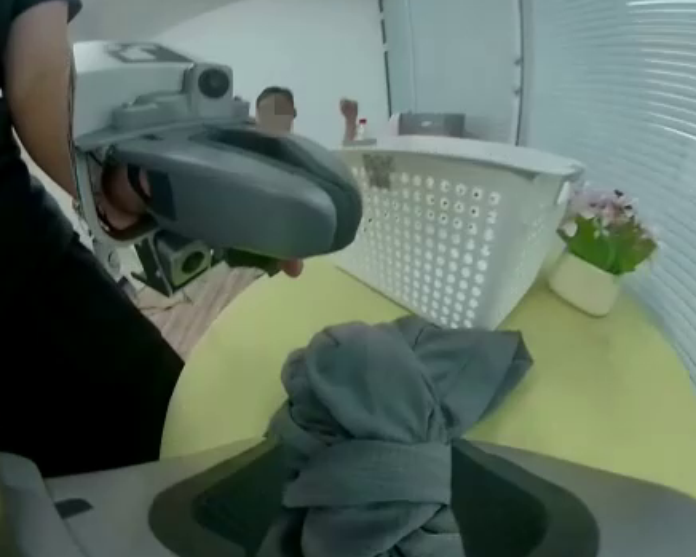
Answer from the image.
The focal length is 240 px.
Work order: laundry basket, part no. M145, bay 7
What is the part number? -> M145
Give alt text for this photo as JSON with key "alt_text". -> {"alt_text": "A gripper holds a bunched grey cloth over a yellow-green table with a white basket and a potted flowering plant."}
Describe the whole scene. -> A bunched grey cloth is held by a gripper at a yellow-green table, with a second grey gripper device held up at the left by a person in dark clothes. A white perforated basket and a pink-flowered plant in a pale pot stand on the table. Another person is partly visible in the background, and blinds cover the right side.
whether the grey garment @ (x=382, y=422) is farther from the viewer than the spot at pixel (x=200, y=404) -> No.
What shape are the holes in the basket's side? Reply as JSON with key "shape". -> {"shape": "round"}
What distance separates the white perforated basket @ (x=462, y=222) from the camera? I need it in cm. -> 20.1
